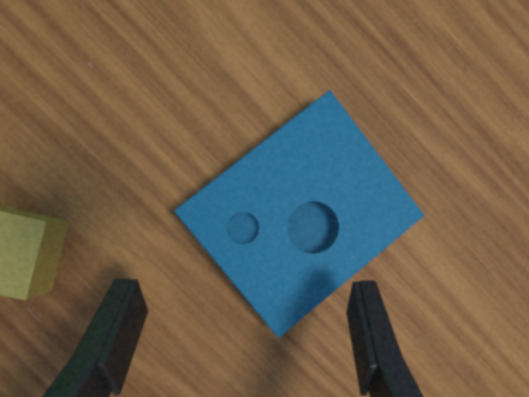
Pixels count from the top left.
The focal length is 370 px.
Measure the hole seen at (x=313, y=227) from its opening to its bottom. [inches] 0.4
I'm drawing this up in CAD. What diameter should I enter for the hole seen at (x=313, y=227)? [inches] 0.9
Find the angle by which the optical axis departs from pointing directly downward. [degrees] 5
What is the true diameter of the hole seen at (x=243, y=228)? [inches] 0.5
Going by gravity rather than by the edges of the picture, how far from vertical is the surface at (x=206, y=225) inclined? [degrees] 90
